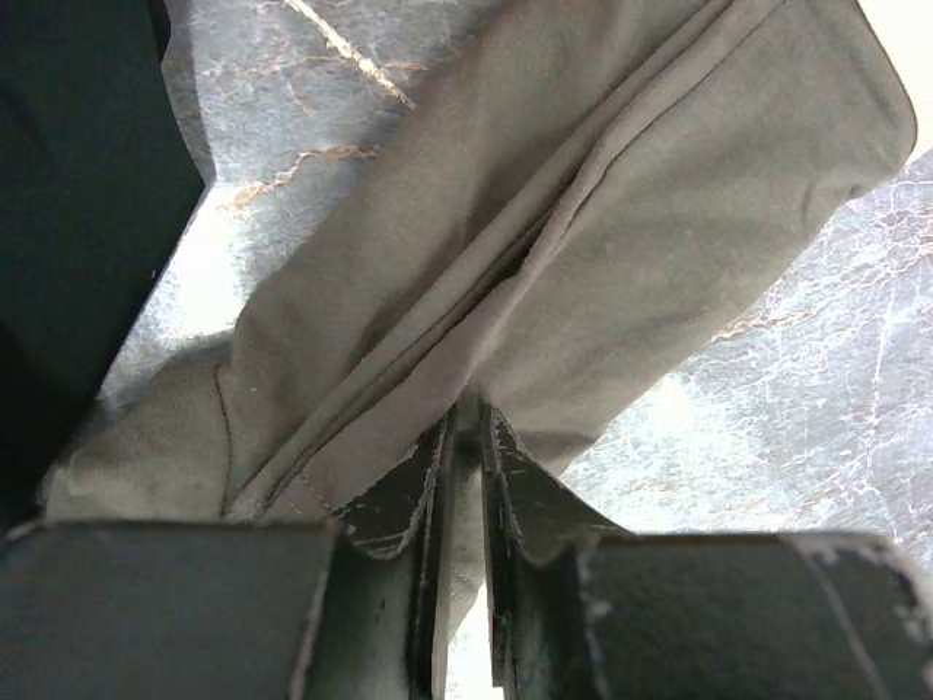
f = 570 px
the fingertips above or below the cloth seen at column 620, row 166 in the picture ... below
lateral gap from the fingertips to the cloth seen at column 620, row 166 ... right: 1.4 inches
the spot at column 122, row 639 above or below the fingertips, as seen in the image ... below
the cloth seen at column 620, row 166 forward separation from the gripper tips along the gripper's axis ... 1.5 inches
